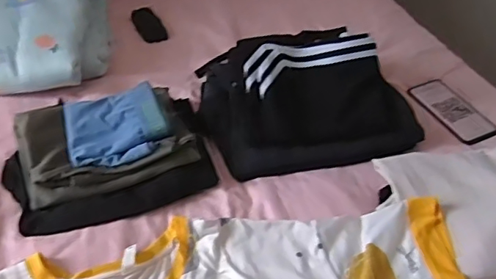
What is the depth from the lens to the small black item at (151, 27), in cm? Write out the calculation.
Opposite edges: (139, 8), (158, 42)
Physical size parallel to the image plane ≈ 8.1 cm
Size in pixels = √((158 - 139)² + (42 - 8)²) = 39 px
Focal length ≈ 520 px
Distance = focal length · physical size / size in pixels = 520 · 8.1 / 39 = 108.0 cm
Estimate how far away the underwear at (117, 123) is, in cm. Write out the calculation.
Opposite edges: (67, 150), (170, 121)
Physical size parallel to the image plane ≈ 15.5 cm
Size in pixels = √((170 - 67)² + (150 - 121)²) = 107 px
Distance = focal length · physical size / size in pixels = 520 · 15.5 / 107 = 75.3 cm
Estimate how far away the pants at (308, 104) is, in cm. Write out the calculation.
Opposite edges: (202, 122), (401, 93)
Physical size parallel to the image plane ≈ 32.8 cm
Size in pixels = √((401 - 202)² + (122 - 93)²) = 201 px
Distance = focal length · physical size / size in pixels = 520 · 32.8 / 201 = 84.9 cm
